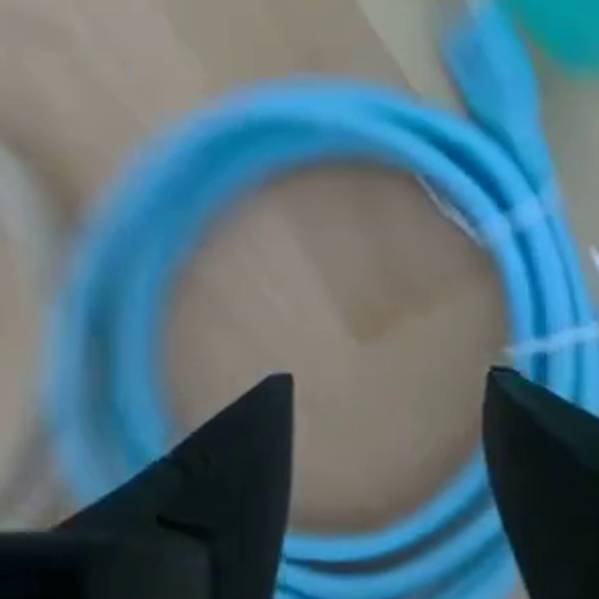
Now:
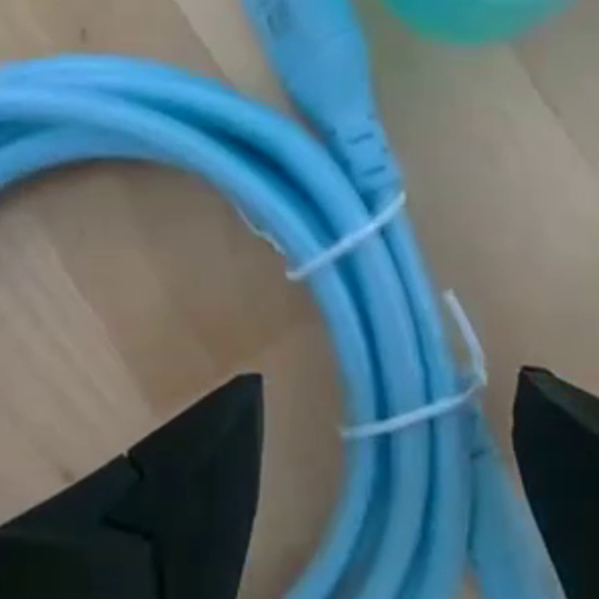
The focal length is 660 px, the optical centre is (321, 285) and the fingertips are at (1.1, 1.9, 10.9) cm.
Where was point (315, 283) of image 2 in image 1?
[496, 245]
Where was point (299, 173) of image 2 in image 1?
[486, 169]
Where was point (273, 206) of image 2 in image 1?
[467, 191]
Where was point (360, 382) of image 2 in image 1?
[523, 315]
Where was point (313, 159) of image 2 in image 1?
[497, 159]
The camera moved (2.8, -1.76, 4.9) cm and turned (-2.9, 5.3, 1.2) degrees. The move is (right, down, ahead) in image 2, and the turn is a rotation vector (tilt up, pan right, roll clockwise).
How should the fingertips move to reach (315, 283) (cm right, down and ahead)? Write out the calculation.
Match in image 1: (496, 245)
Lens distortion: small
With the camera's turn undone = (496, 245) rotated by (2.9, -5.3, -1.2) degrees = (431, 209)
Disparity in x = 431 - 315 = 116 px
Pixels from centre = 431 - 321 = 110 px
Depth = (focal length * move right - pixels from centre * move ahead) / disparity = (660 * 2.8 - 110 * 4.9) / 116 = (1848 - 539) / 116 = 1309 / 116 = 11.3 cm
Right of the camera = (x - centre x) * depth / focal length = (315 - 321) * 11.3 / 660 = -0.1 cm
Down from the camera = (y - centre y) * depth / focal length = (283 - 285) * 11.3 / 660 = 0.0 cm
Offset = (right, down, depth) - fingertips = (-0.1, 0.0, 11.3) - (1.1, 1.9, 10.9) = (-1.2, -1.9, 0.4) cm
Would closing now pinch that exact spot? maybe
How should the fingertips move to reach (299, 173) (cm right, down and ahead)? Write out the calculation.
Match in image 1: (486, 169)
Lens distortion: small
With the camera's turn undone = (486, 169) rotated by (2.9, -5.3, -1.2) degrees = (421, 134)
Disparity in x = 421 - 299 = 122 px
Pixels from centre = 421 - 321 = 100 px
Depth = (focal length * move right - pixels from centre * move ahead) / disparity = (660 * 2.8 - 100 * 4.9) / 122 = (1848 - 490) / 122 = 1358 / 122 = 11.1 cm
Right of the camera = (x - centre x) * depth / focal length = (299 - 321) * 11.1 / 660 = -0.4 cm
Down from the camera = (y - centre y) * depth / focal length = (173 - 285) * 11.1 / 660 = -1.9 cm
Offset = (right, down, depth) - fingertips = (-0.4, -1.9, 11.1) - (1.1, 1.9, 10.9) = (-1.5, -3.8, 0.2) cm
Would closing now pinch that exact spot? no
